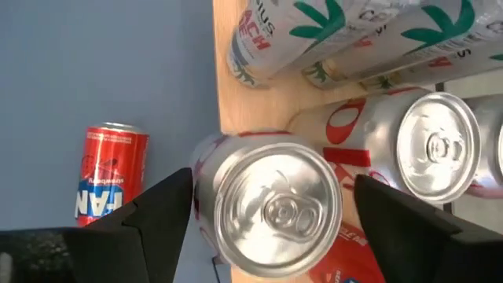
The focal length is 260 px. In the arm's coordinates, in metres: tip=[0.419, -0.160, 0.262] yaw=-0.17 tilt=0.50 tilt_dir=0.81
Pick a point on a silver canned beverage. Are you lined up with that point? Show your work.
Silver canned beverage: pixel (270, 208)
Spot straight below the gripper: (278, 186)
Offset right in the picture ≈ -0.010 m
Offset up in the picture ≈ -0.006 m
Picture right, in the arm's axes = (cos(yaw), sin(yaw)) = (cos(-0.17), sin(-0.17)) = (0.986, -0.169)
Picture up, in the arm's axes = (-sin(yaw), cos(yaw)) = (0.169, 0.986)
Move = offset right × picture right + offset up × picture up = -0.010 × (0.986, -0.169) + (-0.006) × (0.169, 0.986) = (-0.011, -0.004) m
New position = tip + move = (0.419, -0.160) + (-0.011, -0.004) = (0.408, -0.164) m
Length of the move = √((-0.011)² + (-0.004)²) = 0.012 m
Lined up (within 0.02 m)? 0.012 < 0.02, so yes
